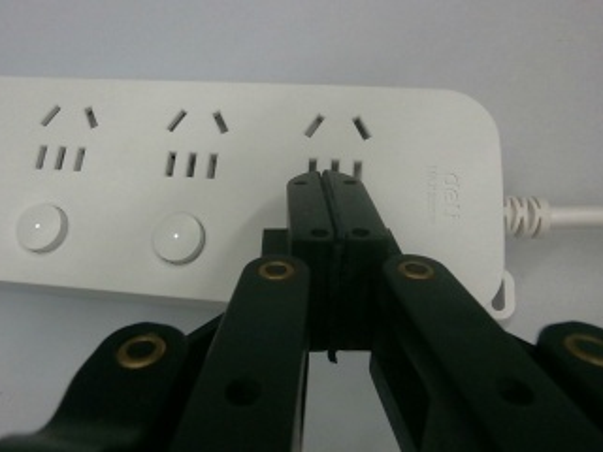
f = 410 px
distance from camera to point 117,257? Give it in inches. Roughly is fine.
approximately 5 inches
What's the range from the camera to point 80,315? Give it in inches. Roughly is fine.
approximately 6 inches
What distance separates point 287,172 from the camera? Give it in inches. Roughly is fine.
approximately 5 inches
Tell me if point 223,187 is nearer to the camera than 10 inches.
yes
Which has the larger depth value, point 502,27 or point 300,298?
point 502,27
